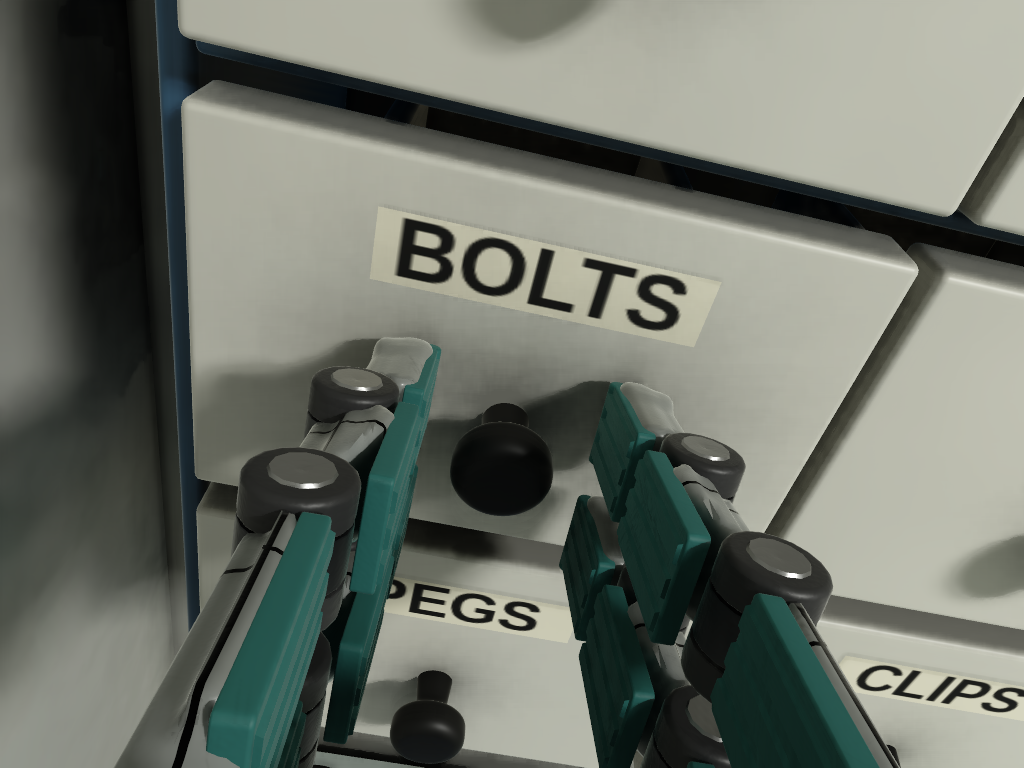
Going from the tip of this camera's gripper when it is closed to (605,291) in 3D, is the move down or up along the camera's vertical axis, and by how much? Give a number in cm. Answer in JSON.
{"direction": "up", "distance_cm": 4.3}

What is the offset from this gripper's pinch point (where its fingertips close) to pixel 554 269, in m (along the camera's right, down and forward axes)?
(0.010, -0.047, 0.003)

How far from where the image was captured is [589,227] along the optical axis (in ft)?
0.48

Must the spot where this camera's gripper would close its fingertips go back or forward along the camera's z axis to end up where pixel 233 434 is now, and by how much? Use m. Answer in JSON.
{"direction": "forward", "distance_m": 0.032}

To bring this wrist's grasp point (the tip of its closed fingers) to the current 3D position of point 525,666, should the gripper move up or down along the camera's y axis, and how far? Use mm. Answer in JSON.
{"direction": "down", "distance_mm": 62}

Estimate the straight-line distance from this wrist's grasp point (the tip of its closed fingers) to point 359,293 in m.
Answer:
0.05

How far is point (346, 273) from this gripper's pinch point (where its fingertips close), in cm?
5.7

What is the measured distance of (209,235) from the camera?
149 mm

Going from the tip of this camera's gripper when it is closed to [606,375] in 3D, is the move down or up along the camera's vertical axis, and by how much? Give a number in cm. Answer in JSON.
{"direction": "up", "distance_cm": 2.6}

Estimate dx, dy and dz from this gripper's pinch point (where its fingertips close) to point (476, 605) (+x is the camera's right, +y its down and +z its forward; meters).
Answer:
(-0.009, 0.039, 0.064)

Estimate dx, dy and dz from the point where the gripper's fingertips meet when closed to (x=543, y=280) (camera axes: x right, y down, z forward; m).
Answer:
(0.008, -0.045, 0.005)

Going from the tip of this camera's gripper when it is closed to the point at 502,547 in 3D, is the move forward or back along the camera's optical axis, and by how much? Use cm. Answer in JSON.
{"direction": "forward", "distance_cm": 5.9}

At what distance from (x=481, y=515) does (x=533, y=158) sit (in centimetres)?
9.0

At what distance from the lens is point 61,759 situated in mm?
371

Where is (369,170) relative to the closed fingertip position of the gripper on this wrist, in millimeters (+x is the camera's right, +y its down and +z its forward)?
(-25, -64, -7)

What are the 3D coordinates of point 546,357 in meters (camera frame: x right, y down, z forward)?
(0.008, -0.006, 0.163)

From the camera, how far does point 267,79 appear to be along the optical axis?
196mm

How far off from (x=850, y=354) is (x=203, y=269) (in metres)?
0.14

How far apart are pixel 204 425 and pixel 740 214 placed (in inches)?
5.13

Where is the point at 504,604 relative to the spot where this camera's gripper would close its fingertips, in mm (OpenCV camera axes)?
(-1, 38, 63)
